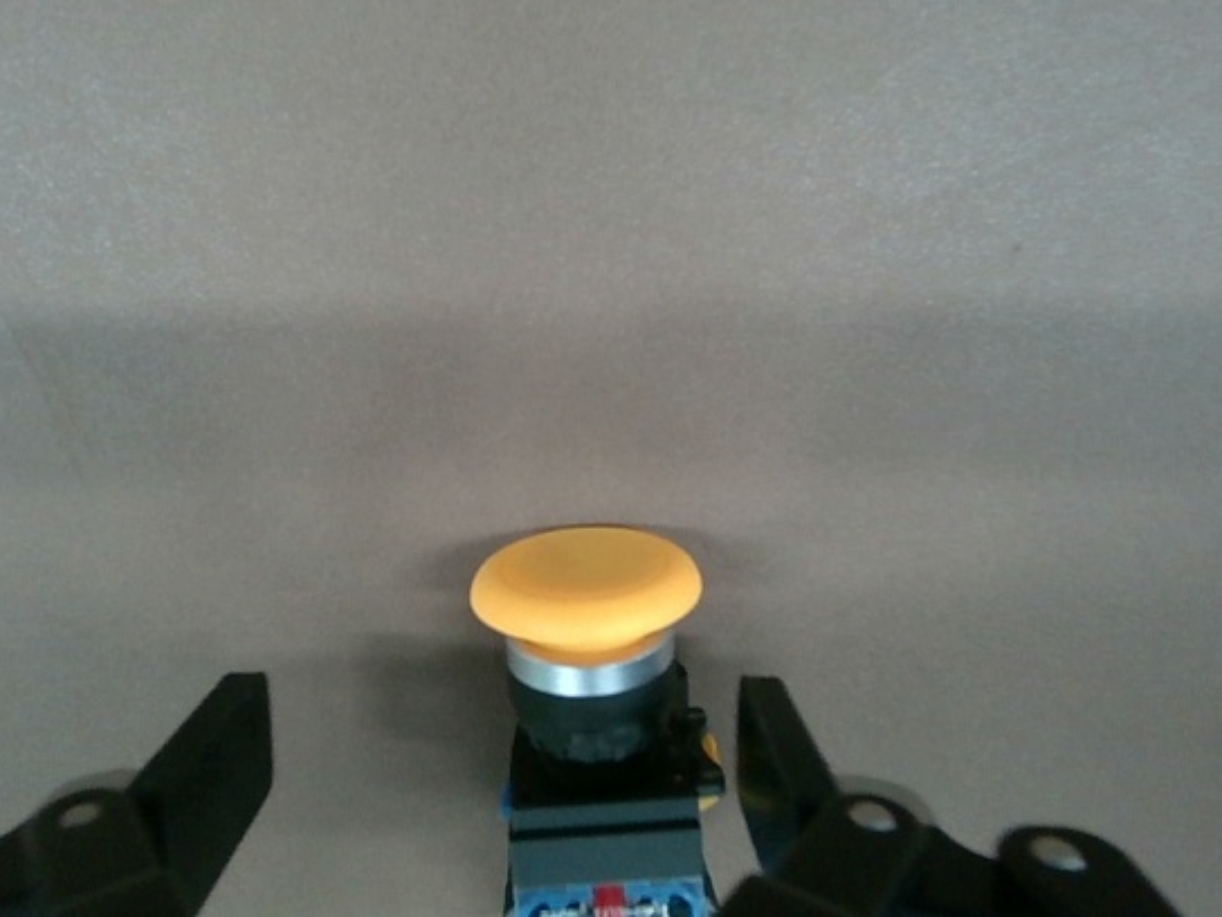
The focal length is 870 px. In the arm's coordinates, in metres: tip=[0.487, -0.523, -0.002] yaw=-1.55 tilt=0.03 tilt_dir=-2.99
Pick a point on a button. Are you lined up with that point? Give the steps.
Button: pixel (591, 697)
Going straight down, the gripper lands at: (502, 732)
Gap right in the picture ≈ 0.016 m
Gap up in the picture ≈ 0.017 m
Picture right, in the arm's axes = (cos(yaw), sin(yaw)) = (cos(-1.55), sin(-1.55)) = (0.021, -1.000)
Picture up, in the arm's axes = (-sin(yaw), cos(yaw)) = (1.000, 0.021)
Move = gap right · picture right + gap up · picture up = 0.016 · (0.021, -1.000) + 0.017 · (1.000, 0.021) = (0.017, -0.016) m
Target = tip + move = (0.487, -0.523) + (0.017, -0.016) = (0.504, -0.539) m
Distance to move = √(0.017² + (-0.016)²) = 0.023 m
Lined up (within 0.02 m)? 0.023 ≥ 0.02, so no
